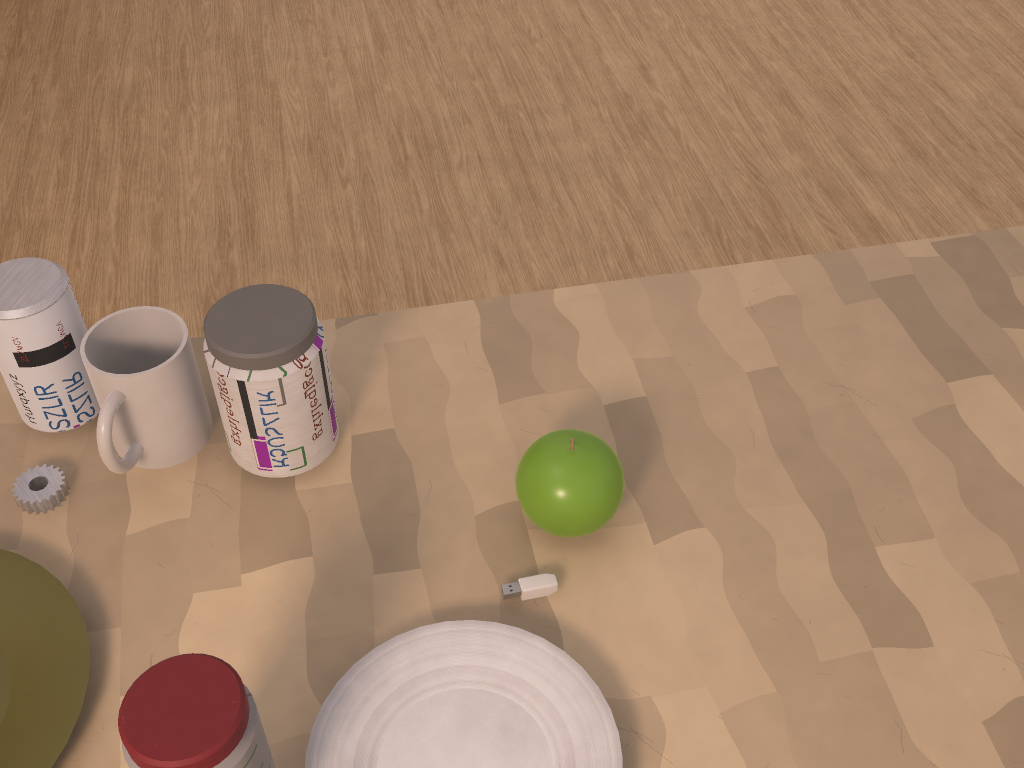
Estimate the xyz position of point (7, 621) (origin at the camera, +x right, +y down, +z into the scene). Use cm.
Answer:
(-32.3, 15.2, 70.9)

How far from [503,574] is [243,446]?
20.5 centimetres

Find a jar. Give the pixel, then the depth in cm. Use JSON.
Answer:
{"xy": [271, 379], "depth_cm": 73.0}

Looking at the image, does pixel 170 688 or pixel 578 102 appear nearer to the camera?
pixel 170 688

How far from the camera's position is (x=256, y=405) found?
0.74 meters

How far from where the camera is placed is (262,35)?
2.97m

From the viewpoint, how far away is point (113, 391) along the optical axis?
752mm

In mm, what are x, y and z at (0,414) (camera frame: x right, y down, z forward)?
(-393, 23, 849)

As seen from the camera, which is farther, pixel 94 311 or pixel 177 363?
pixel 94 311

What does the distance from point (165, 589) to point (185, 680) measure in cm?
22.2

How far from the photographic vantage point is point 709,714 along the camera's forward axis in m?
0.67

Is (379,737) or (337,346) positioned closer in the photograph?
(379,737)

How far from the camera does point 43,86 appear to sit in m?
2.78

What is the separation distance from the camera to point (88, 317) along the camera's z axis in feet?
7.11

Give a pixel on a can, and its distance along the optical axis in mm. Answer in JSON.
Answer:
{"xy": [44, 346], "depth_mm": 774}

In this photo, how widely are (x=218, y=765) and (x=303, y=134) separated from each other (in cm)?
228.1

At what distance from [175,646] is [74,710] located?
0.07 m

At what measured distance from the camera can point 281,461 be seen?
0.79m

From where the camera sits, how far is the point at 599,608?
0.73 m
